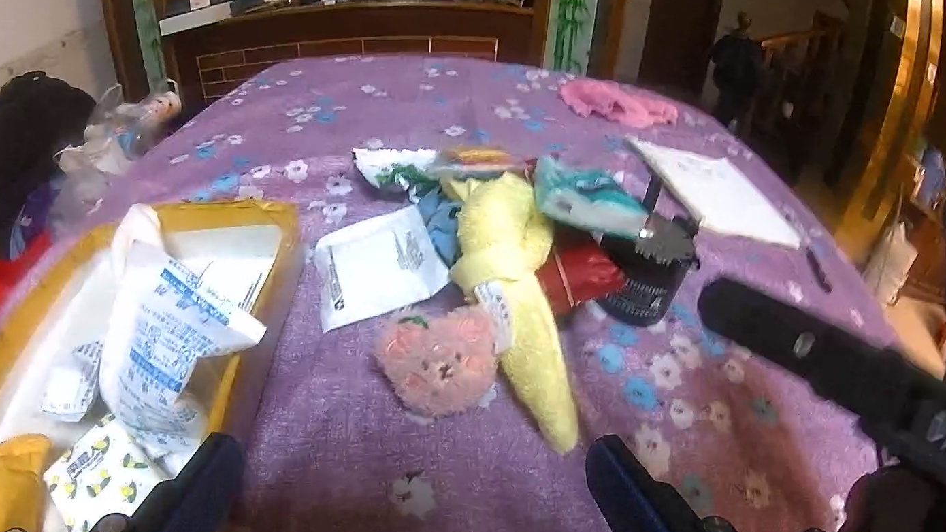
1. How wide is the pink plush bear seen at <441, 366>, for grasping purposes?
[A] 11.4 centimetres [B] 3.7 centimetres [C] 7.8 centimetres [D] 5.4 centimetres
D
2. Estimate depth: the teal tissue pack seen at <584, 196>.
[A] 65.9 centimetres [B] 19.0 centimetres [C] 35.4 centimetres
B
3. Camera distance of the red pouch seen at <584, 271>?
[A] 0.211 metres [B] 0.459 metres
A
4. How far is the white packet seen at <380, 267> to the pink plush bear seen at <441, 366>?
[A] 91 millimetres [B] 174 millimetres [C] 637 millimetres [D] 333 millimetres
A
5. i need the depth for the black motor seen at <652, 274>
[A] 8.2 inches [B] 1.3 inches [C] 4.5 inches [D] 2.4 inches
A
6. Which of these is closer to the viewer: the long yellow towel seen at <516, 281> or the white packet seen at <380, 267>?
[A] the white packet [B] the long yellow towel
B
